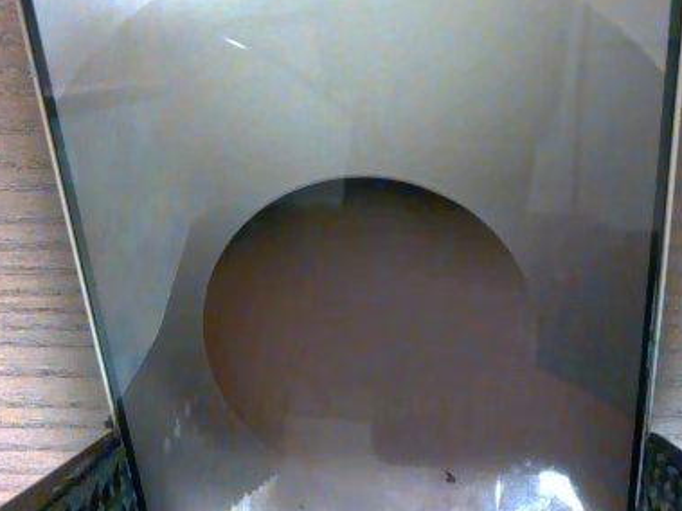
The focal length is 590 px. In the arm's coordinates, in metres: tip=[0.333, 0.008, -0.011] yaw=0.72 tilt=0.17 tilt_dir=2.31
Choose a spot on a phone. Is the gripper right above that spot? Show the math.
Phone: pixel (362, 116)
Where the gripper would land: (394, 466)
Error right in the picture: about -0.004 m
Error up in the picture: about 0.056 m
Picture right, in the arm's axes = (cos(yaw), sin(yaw)) = (cos(0.72), sin(0.72)) = (0.752, 0.659)
Picture up, in the arm's axes = (-sin(yaw), cos(yaw)) = (-0.659, 0.752)
Move = error right * picture right + error up * picture up = -0.004 * (0.752, 0.659) + 0.056 * (-0.659, 0.752) = (-0.040, 0.039) m
Target = tip + move = (0.333, 0.008) + (-0.040, 0.039) = (0.293, 0.047) m
Distance to move = sqrt((-0.040)^2 + 0.039^2) = 0.056 m
Lined up (within 0.02 m)? 0.056 >= 0.02, so no
